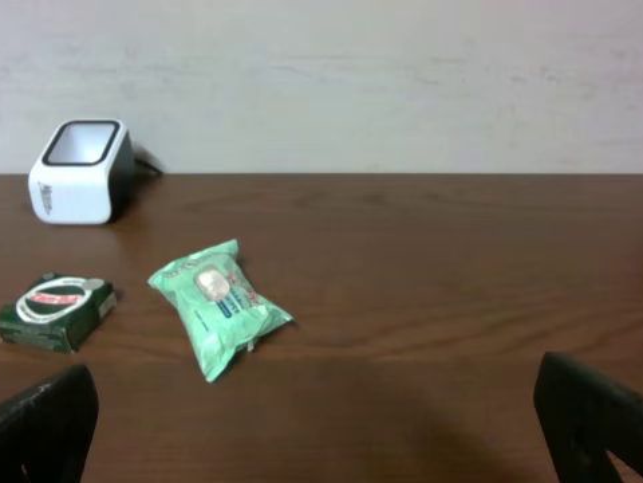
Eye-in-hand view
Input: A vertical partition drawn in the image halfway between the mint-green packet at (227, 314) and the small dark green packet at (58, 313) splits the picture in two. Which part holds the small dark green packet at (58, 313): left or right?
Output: Left
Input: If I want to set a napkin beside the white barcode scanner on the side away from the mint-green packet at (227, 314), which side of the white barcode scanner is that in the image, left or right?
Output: Left
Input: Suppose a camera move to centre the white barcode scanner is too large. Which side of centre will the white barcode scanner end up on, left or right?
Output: Right
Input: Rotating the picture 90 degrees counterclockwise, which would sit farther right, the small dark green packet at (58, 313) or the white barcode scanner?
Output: The small dark green packet
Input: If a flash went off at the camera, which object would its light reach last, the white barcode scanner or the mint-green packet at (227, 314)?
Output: The white barcode scanner
